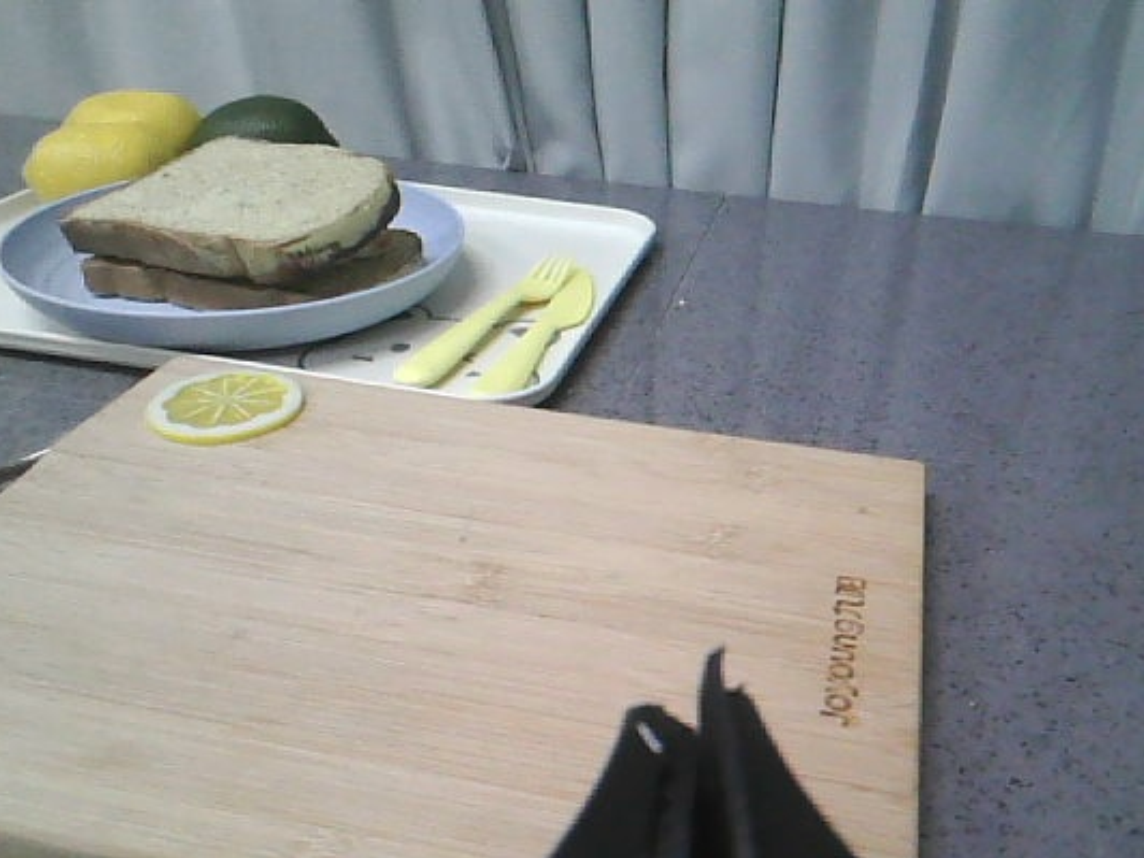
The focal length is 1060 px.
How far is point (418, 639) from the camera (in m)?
0.326
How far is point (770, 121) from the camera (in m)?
0.725
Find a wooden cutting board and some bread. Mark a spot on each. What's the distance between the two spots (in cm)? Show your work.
Wooden cutting board: pixel (319, 667), depth ≈ 31.4 cm
Bread: pixel (241, 209), depth ≈ 50.4 cm
Gap across the image ≈ 21.0 cm
Depth gap = 50.4 − 31.4 = 19.0 cm
Straight-line distance = √(gap across the image² + depth gap²) = √(21.0² + 19.0²) = 28.3 cm
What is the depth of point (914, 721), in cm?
30.6
